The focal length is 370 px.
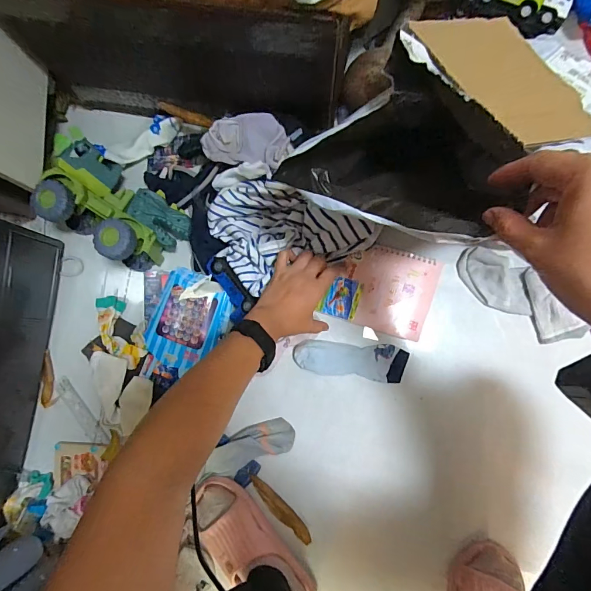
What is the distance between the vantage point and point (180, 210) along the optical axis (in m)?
0.60

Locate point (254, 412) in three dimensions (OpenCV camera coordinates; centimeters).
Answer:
(-7.0, 19.6, 59.2)

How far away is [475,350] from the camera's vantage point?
590 mm

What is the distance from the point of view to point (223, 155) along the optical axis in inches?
22.21

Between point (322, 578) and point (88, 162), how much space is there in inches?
29.92

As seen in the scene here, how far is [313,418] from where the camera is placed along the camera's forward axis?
0.59 m

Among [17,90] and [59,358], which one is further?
[59,358]

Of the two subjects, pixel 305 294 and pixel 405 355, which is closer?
pixel 305 294

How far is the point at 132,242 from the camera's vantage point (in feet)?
1.77

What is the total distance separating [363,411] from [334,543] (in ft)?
0.75

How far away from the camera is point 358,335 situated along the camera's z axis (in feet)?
1.94

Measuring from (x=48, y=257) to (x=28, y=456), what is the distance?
1.159 feet

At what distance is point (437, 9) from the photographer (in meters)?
0.64

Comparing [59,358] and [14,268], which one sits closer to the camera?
[14,268]

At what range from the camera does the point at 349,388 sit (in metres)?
0.59

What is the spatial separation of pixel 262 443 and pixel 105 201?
453 millimetres

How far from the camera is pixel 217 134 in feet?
1.83

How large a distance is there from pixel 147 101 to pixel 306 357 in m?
0.49

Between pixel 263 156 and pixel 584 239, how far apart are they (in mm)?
424

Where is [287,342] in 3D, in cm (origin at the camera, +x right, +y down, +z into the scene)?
(-1.5, 7.8, 58.4)

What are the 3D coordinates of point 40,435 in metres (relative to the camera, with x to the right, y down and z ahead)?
(-0.456, 0.251, 0.602)
